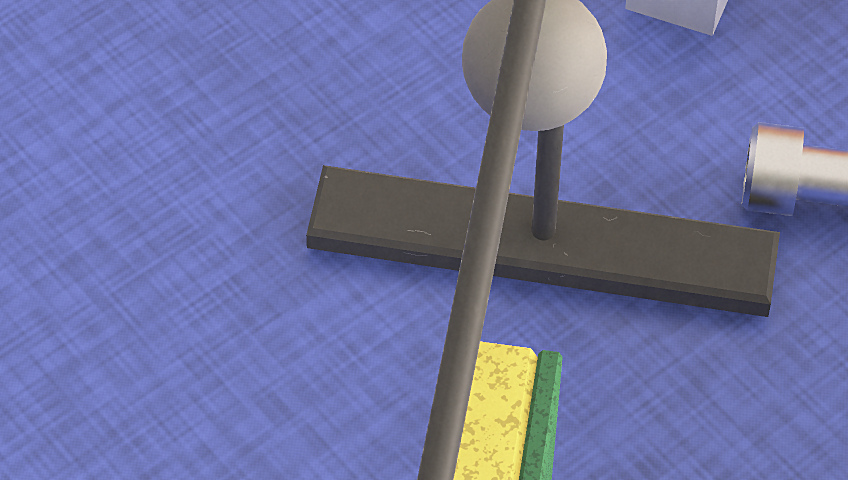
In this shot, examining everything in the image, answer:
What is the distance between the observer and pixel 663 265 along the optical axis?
0.965 metres

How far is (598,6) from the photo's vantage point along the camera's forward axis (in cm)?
104.2

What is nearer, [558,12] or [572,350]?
[558,12]

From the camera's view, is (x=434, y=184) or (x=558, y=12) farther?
(x=434, y=184)

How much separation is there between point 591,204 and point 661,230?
27 millimetres

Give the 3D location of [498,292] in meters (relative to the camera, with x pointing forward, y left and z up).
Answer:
(0.972, -0.026, -0.018)

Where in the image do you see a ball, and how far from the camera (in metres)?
[556, 61], 0.759 metres

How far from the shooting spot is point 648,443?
0.939m

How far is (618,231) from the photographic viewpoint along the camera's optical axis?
972mm

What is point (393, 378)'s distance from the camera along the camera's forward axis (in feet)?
3.126

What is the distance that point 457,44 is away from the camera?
103.2 centimetres

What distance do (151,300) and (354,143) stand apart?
9.5 cm

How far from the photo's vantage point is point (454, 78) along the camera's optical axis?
3.358 ft

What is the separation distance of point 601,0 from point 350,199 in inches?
5.28

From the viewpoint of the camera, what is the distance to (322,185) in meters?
0.983

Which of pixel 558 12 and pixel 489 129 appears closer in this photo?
pixel 489 129

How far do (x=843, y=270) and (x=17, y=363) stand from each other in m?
0.284

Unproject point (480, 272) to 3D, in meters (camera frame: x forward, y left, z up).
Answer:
(0.680, -0.014, -0.008)
